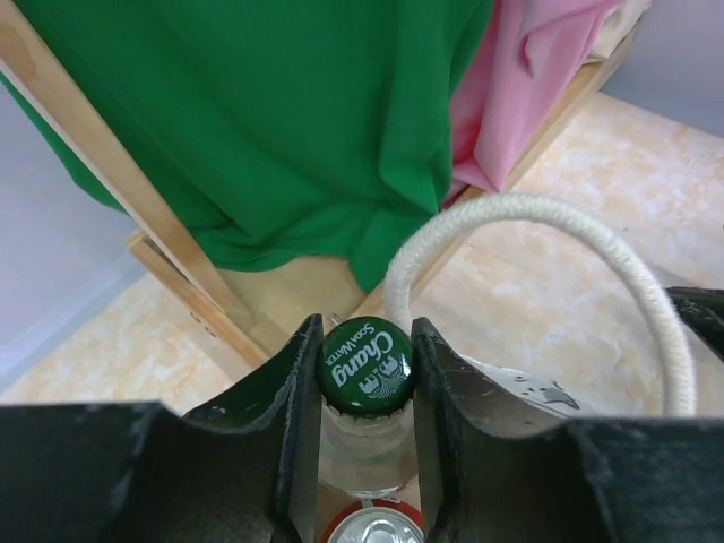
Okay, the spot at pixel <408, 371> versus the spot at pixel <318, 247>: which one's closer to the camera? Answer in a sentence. Between the spot at pixel <408, 371> and the spot at pixel <318, 247>, the lens is nearest to the spot at pixel <408, 371>.
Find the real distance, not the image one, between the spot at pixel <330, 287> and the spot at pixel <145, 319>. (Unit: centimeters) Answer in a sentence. The distance separating the spot at pixel <330, 287> and the spot at pixel <145, 319> is roughly 18.3cm.
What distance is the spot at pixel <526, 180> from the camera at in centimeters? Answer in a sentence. From the viewpoint of this photo, the spot at pixel <526, 180> is 46.3cm away.
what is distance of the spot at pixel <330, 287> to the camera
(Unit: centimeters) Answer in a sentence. The camera sees the spot at pixel <330, 287> at a depth of 41.2cm.
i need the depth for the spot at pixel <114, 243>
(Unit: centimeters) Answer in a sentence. The spot at pixel <114, 243> has a depth from the camera of 44.7cm.
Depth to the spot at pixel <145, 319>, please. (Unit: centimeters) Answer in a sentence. The estimated depth of the spot at pixel <145, 319> from the camera is 42.2cm.
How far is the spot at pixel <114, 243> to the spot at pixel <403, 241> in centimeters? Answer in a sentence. The vector from the spot at pixel <114, 243> to the spot at pixel <403, 241> has a length of 29.7cm.
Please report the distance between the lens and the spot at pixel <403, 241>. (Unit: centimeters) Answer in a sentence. The z-distance from the camera to the spot at pixel <403, 241> is 37.5cm.
